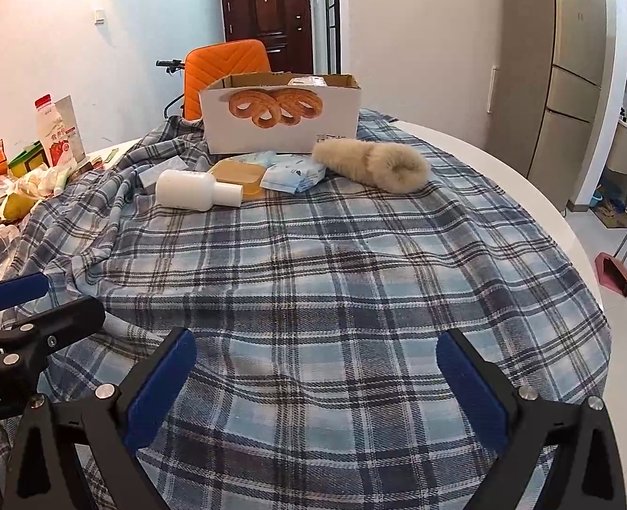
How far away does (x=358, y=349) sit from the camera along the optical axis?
0.16 metres

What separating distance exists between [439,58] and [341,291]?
1.69 meters

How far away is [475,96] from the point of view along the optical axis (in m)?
1.38

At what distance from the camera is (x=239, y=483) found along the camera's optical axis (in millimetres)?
103

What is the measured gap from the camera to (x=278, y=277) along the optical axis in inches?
8.25

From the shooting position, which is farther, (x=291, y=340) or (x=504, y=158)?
(x=504, y=158)

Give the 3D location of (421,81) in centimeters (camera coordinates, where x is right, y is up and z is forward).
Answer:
(61.3, 97.9, 134.3)

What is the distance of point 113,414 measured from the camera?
0.181ft

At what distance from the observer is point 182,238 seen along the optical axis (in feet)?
0.81

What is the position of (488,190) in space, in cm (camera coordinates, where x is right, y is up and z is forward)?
(20.7, 7.5, 29.0)

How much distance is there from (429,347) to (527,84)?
1.68m

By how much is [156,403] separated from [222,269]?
14.9 cm

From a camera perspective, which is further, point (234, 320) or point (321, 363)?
point (234, 320)

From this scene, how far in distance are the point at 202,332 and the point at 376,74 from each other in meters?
1.60

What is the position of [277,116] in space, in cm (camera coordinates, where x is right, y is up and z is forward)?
(-4.6, 17.3, 32.9)

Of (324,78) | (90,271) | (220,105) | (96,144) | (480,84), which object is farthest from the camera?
(480,84)

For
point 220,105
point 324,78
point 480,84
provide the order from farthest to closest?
1. point 480,84
2. point 324,78
3. point 220,105

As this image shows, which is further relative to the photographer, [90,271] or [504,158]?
[504,158]

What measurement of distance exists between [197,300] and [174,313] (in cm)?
2.0

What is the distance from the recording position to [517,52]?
99.0 cm

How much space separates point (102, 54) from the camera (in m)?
0.86

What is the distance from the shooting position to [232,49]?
0.94 metres

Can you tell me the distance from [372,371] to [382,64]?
1.61 meters
